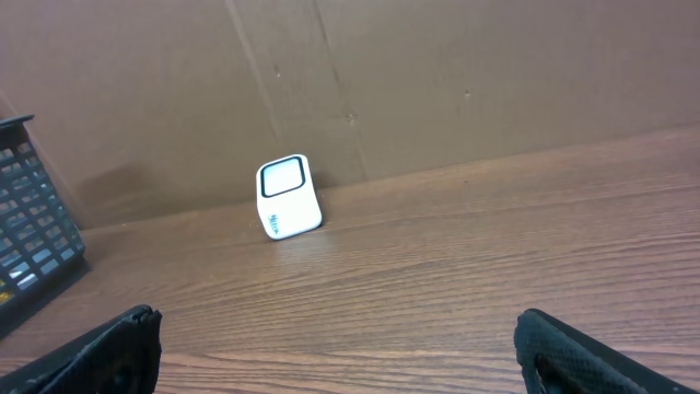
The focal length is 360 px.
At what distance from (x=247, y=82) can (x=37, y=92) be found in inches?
19.61

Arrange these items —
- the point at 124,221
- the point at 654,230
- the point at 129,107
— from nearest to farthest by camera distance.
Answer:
1. the point at 654,230
2. the point at 129,107
3. the point at 124,221

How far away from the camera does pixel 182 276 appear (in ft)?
1.754

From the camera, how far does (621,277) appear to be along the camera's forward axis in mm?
306

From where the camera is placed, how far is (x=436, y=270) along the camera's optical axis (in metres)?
0.384

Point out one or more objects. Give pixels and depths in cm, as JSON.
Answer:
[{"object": "brown cardboard wall", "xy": [459, 77], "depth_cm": 54.0}]

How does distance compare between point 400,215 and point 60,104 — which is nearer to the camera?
point 400,215

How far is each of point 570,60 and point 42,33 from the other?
927 mm

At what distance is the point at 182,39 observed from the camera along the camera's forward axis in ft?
2.016

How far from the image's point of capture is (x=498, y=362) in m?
0.271

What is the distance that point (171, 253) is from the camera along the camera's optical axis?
624 mm

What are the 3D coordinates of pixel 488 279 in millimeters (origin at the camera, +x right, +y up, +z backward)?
(140, -84, -350)

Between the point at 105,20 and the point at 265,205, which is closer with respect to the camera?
the point at 265,205

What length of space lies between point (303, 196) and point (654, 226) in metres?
0.413

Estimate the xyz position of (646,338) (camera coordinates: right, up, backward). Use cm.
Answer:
(21.6, -10.3, -25.4)

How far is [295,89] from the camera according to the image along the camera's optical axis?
0.611m

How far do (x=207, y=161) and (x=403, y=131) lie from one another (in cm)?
40.4

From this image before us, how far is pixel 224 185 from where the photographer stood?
74.6 centimetres
